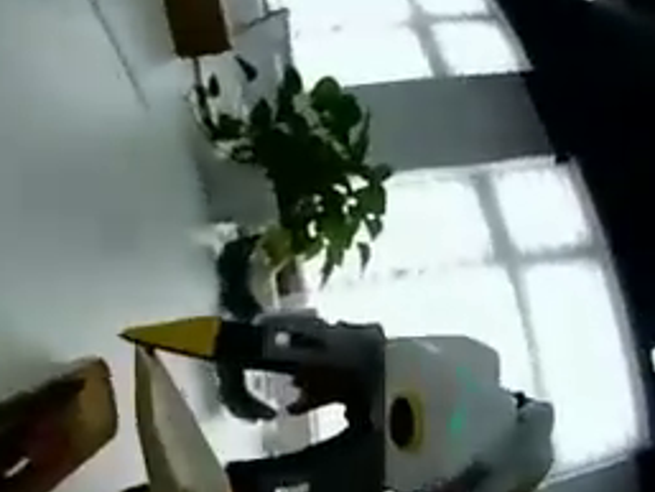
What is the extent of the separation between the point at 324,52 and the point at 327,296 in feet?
5.872

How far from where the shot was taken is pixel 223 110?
2.972 feet

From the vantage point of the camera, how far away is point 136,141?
531 mm

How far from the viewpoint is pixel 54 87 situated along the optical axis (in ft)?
1.075

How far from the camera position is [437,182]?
3.122 meters

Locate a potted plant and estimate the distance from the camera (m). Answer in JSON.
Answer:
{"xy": [299, 169], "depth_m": 1.020}

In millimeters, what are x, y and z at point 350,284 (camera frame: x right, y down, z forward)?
(123, 203, 2885)

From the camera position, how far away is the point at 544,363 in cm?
273.9

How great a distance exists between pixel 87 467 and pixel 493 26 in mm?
4196

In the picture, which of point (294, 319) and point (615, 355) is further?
point (615, 355)

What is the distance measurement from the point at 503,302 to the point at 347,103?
2.109m

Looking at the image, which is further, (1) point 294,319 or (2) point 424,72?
(2) point 424,72

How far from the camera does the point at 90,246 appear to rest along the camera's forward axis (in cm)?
36.6

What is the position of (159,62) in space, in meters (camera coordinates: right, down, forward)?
(-0.233, -0.264, 0.712)

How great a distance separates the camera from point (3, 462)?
0.566 feet

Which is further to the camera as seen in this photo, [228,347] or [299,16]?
[299,16]

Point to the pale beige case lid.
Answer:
[169,434]

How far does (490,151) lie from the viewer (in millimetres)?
3176

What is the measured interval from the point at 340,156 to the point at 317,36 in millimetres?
2947
